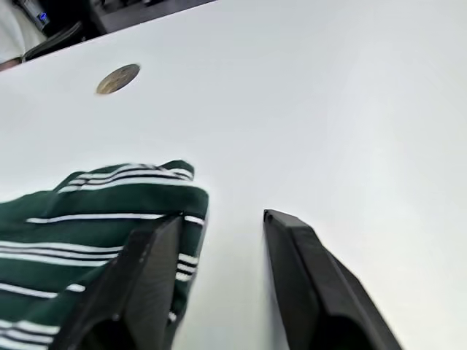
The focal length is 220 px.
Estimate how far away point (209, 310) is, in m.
0.092
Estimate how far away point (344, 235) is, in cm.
9.8
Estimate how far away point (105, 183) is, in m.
0.129
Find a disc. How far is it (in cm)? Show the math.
Location: (117, 77)
Endpoints: (97, 93), (138, 65)
Size in the image = sqrt((138 - 97)^2 + (93 - 65)^2) = 50 px
Actual size: about 5.5 cm
Distance = focal length * actual size / size in the image = 220 * 5.5 / 50 = 24.2 cm
